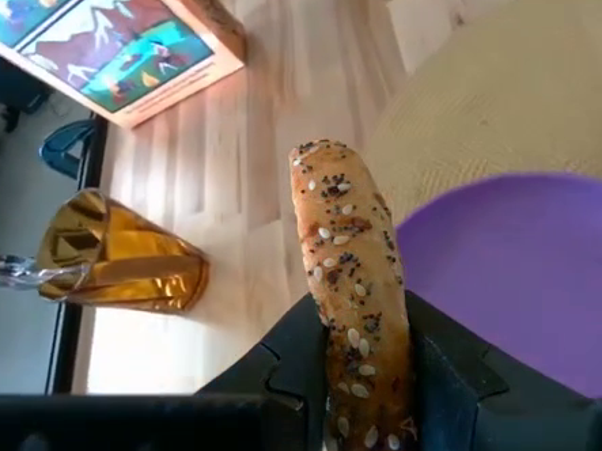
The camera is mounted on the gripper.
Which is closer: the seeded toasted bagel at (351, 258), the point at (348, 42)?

The seeded toasted bagel at (351, 258).

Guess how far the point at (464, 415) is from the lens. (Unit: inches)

2.3 in.

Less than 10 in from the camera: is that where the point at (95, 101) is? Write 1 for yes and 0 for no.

0

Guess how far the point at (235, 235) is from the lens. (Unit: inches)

15.8 in.

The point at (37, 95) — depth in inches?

130.8 in.

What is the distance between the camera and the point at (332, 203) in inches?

3.7 in.

